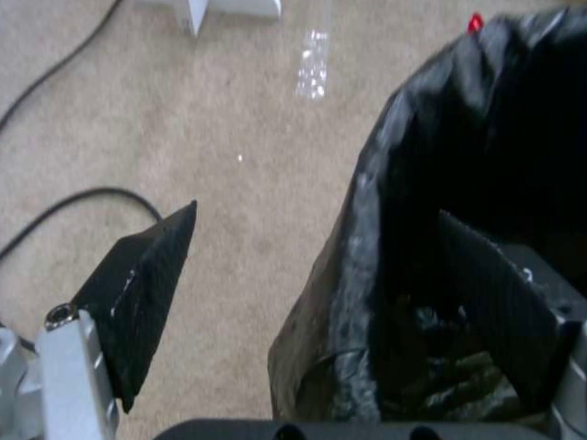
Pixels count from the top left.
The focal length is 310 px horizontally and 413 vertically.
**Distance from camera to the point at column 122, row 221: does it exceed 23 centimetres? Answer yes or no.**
Yes

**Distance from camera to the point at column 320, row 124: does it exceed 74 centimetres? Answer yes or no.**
No

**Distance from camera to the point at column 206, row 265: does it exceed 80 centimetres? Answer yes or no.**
No

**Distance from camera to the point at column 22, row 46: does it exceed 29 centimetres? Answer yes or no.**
Yes

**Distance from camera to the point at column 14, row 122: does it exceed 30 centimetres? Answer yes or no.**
Yes

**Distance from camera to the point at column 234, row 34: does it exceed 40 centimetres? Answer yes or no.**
Yes

